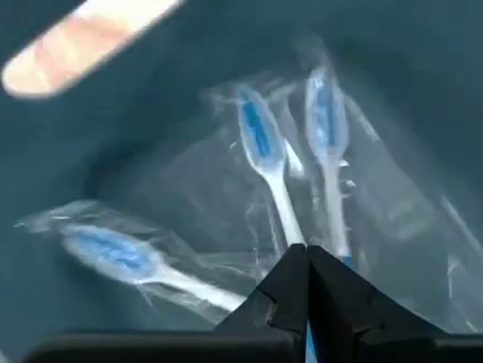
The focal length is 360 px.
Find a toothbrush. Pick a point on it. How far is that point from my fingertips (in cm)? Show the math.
Where the fingertips would meet: at (307, 258), depth ≈ 10.9 cm
Toothbrush: at (325, 114), depth ≈ 13.3 cm
Forward = object depth − fingertip depth = 13.3 − 10.9 = 2.4 cm
Right of the fingertips ≈ 0.9 cm
Down from the fingertips ≈ -5.0 cm
Distance = √(forward² + right² + down²) = √(2.4² + 0.9² + (-5.0)²) = 5.6 cm
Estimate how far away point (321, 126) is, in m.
0.13
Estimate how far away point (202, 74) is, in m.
0.14
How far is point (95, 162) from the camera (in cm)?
13.7
